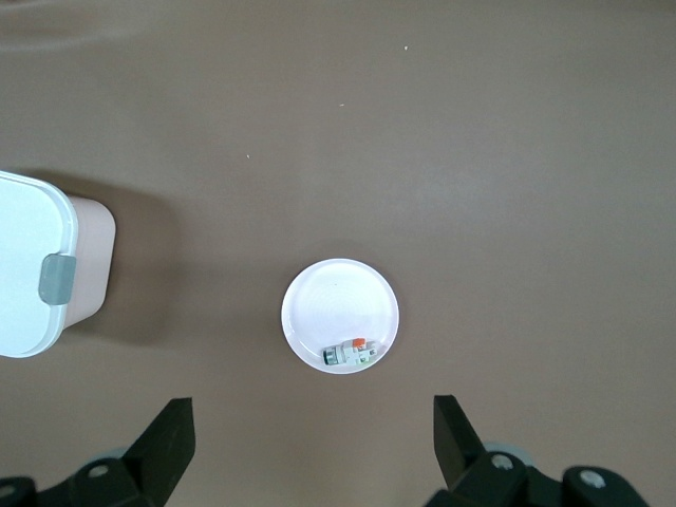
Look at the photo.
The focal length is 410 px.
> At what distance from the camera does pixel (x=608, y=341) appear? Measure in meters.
approximately 0.636 m
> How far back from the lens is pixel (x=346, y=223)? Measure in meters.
approximately 0.647 m
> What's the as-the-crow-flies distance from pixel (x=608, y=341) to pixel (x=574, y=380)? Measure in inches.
approximately 3.2 in
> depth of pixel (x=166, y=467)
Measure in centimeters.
approximately 12.6 cm
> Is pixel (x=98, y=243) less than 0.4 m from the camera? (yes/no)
no
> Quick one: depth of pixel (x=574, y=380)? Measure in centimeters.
approximately 64.5 cm
